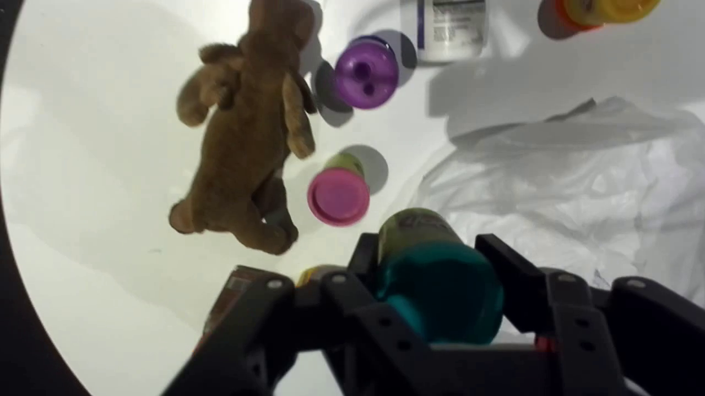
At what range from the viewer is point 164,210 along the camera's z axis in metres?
0.407

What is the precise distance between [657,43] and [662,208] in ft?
0.459

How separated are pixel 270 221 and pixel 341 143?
0.109 meters

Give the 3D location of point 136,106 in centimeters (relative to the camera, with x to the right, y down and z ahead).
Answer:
(-19.5, -8.3, 36.1)

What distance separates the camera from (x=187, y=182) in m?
0.391

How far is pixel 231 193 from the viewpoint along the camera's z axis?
12.03 inches

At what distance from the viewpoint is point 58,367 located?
1.737 ft

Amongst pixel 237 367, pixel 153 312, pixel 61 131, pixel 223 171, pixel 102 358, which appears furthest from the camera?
pixel 102 358

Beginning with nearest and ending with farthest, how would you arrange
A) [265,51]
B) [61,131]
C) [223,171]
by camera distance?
1. [265,51]
2. [223,171]
3. [61,131]

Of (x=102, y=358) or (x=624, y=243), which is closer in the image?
(x=624, y=243)

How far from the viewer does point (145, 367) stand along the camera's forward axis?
51.7cm

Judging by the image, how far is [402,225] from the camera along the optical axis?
0.174m

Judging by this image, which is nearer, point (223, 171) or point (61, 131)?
point (223, 171)

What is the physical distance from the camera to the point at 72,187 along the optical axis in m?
0.401

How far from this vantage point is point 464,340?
0.144m

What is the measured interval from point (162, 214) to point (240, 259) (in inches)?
3.54

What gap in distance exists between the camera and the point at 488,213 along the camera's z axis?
1.092 ft

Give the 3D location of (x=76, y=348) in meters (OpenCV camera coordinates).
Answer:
(-0.351, 0.187, 0.509)

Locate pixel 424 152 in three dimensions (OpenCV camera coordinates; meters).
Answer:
(0.062, -0.043, 0.361)

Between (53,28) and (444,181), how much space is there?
1.136ft

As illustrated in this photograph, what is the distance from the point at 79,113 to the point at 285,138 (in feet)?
0.639

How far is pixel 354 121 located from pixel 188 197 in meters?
0.150

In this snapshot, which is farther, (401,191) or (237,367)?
(401,191)
